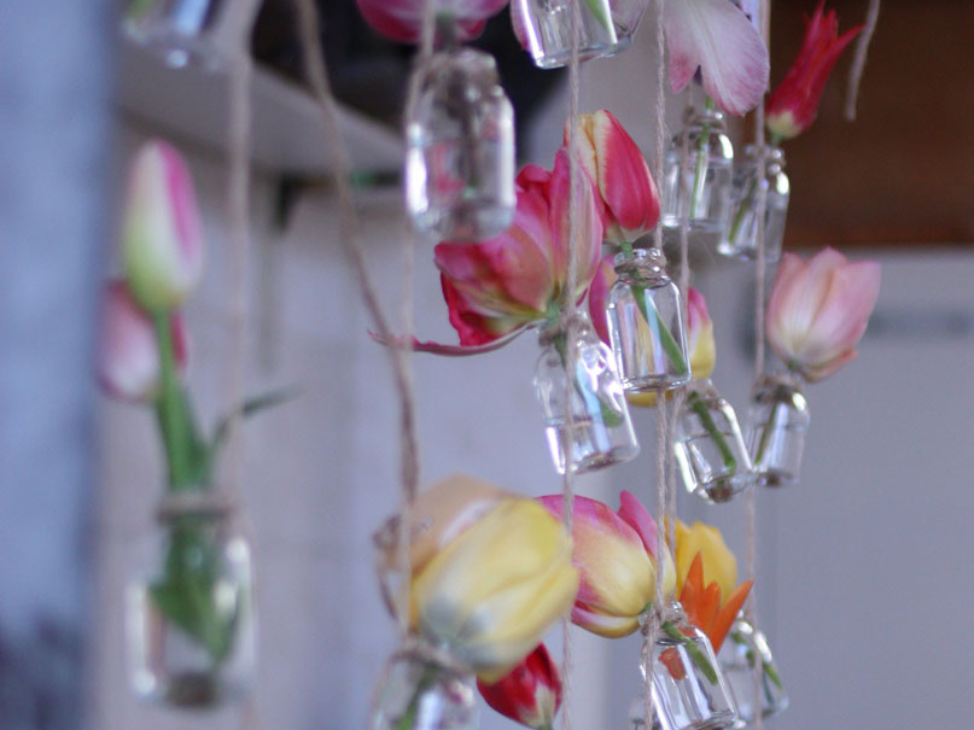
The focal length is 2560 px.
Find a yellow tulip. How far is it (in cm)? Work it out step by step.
Position in the image: (496, 587)
Opposite edges: (447, 646), (552, 517)
Apparent span = sqrt((552 - 447)^2 + (646 - 517)^2) = 166 px
Real span: about 5.0 cm
Depth = focal length * real span / apparent span = 2560 * 5.0 / 166 = 77.1 cm
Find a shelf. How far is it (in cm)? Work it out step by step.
Position in the image: (270, 116)
Opposite edges: (117, 80), (396, 158)
Apparent span = sqrt((396 - 117)^2 + (158 - 80)^2) = 290 px
Real span: about 33.8 cm
Depth = focal length * real span / apparent span = 2560 * 33.8 / 290 = 298.4 cm
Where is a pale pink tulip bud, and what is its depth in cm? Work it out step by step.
Position in the image: (159, 228)
Opposite edges: (158, 142), (162, 311)
Apparent span = sqrt((162 - 158)^2 + (311 - 142)^2) = 169 px
Real span: about 4.7 cm
Depth = focal length * real span / apparent span = 2560 * 4.7 / 169 = 71.2 cm
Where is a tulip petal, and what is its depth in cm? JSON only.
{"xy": [711, 44], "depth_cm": 107.6}
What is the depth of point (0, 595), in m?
0.68
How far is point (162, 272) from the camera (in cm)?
70.8
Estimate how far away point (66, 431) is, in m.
0.68
